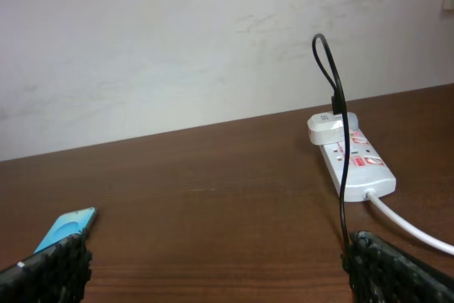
**How far apart sideways are the gripper tips and the phone at column 73, row 223, and in what direction (inches)? Reply in plain English.**
Best guess: 8.8 inches left.

**how far forward must the claw go to be level with the phone at column 73, row 223
In inches, please. Reply in plain English.**
Approx. 10.1 inches.

